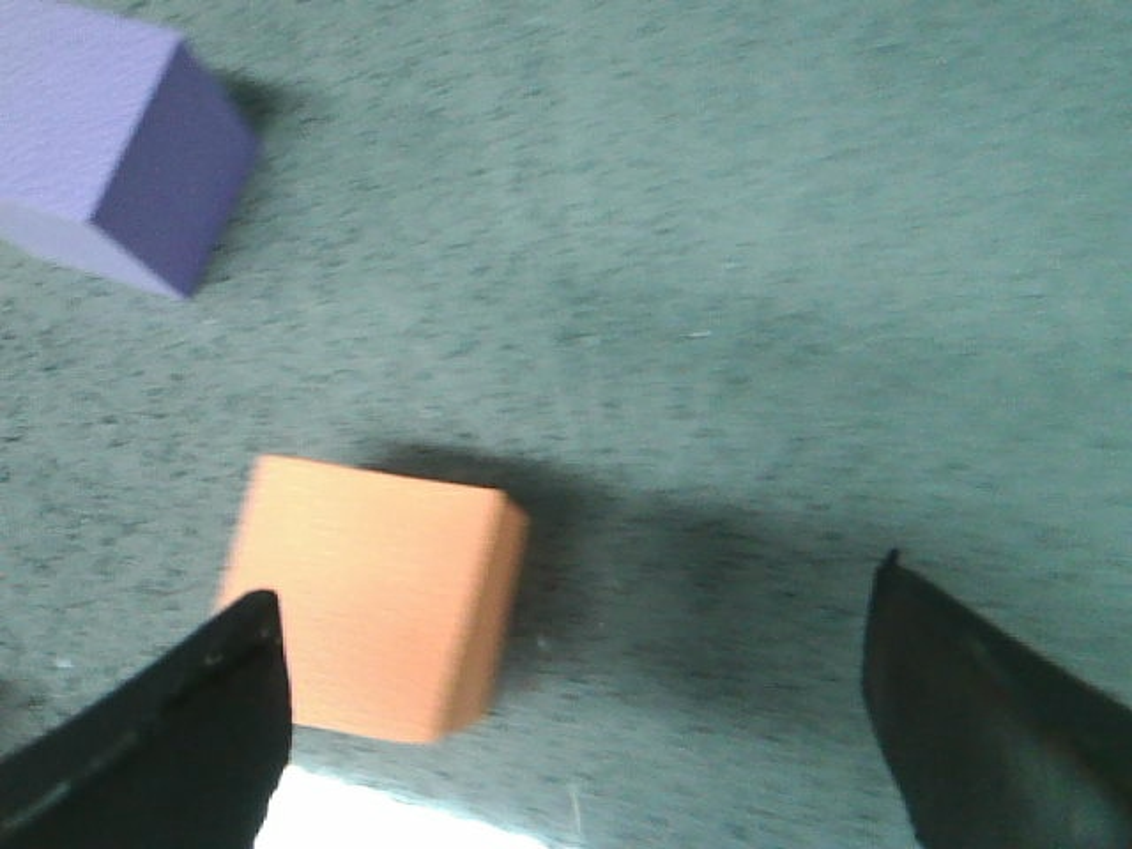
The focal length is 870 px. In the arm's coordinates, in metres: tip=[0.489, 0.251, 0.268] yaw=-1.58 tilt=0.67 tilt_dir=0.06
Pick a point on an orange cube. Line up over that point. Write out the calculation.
Orange cube: at (391, 570)
Going straight down, the gripper lands at: (609, 666)
Error right in the picture ~ -0.048 m
Error up in the picture ~ 0.022 m
Picture right, in the arm's axes = (cos(yaw), sin(yaw)) = (cos(-1.58), sin(-1.58)) = (-0.009, -1.000)
Picture up, in the arm's axes = (-sin(yaw), cos(yaw)) = (1.000, -0.009)
Move = error right * picture right + error up * picture up = -0.048 * (-0.009, -1.000) + 0.022 * (1.000, -0.009) = (0.022, 0.048) m
New position = tip + move = (0.489, 0.251) + (0.022, 0.048) = (0.511, 0.299) m
Distance to move = sqrt(0.022**2 + 0.048**2) = 0.053 m
Lined up before moving (within 0.02 m)? 0.053 >= 0.02, so no
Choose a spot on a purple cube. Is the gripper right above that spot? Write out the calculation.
Purple cube: at (128, 151)
Going straight down, the gripper lands at: (609, 666)
Error right in the picture ~ -0.122 m
Error up in the picture ~ 0.135 m
Picture right, in the arm's axes = (cos(yaw), sin(yaw)) = (cos(-1.58), sin(-1.58)) = (-0.009, -1.000)
Picture up, in the arm's axes = (-sin(yaw), cos(yaw)) = (1.000, -0.009)
Move = error right * picture right + error up * picture up = -0.122 * (-0.009, -1.000) + 0.135 * (1.000, -0.009) = (0.136, 0.121) m
New position = tip + move = (0.489, 0.251) + (0.136, 0.121) = (0.625, 0.372) m
Distance to move = sqrt(0.136**2 + 0.121**2) = 0.182 m
Lined up (within 0.02 m)? 0.182 >= 0.02, so no
